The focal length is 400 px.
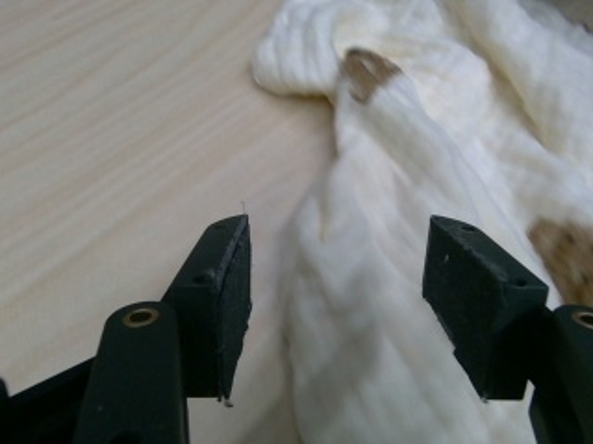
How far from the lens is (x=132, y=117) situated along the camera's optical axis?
7.12 inches

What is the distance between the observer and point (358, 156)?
16.8cm

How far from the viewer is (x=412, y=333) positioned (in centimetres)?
13.2

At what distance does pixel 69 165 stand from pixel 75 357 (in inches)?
3.17

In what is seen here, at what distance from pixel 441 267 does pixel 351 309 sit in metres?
0.054

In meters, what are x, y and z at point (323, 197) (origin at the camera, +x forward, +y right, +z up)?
(0.156, 0.010, 0.010)

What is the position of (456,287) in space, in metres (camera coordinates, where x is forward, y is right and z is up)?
(0.080, 0.032, -0.013)

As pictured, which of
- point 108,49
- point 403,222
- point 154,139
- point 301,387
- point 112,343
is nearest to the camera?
point 112,343

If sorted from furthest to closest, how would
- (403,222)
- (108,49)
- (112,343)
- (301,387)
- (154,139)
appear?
1. (108,49)
2. (154,139)
3. (403,222)
4. (301,387)
5. (112,343)

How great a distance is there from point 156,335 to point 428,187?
12.7cm

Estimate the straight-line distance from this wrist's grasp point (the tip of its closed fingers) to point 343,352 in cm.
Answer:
3.8

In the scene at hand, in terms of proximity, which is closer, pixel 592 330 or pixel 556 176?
pixel 592 330

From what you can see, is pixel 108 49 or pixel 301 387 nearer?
pixel 301 387

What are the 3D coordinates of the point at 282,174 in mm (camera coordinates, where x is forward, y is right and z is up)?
(165, -6, 19)

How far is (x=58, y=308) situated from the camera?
0.450ft

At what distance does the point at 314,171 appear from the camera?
0.544 feet

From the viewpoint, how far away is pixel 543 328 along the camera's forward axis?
2.59 inches

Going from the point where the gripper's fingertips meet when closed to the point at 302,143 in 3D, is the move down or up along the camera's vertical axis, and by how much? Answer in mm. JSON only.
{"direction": "up", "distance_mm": 41}

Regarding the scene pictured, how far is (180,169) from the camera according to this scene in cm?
16.6

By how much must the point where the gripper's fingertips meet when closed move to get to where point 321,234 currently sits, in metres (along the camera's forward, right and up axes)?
(0.034, -0.003, 0.003)

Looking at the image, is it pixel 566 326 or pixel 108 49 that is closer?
pixel 566 326

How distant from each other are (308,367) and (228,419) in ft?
0.093

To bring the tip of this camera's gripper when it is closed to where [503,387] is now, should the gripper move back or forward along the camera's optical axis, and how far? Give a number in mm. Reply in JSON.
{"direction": "back", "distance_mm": 43}

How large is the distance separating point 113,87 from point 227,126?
0.061 meters

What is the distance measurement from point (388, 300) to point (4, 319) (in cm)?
12.9

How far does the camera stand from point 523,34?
199mm

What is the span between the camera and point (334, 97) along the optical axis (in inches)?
7.34
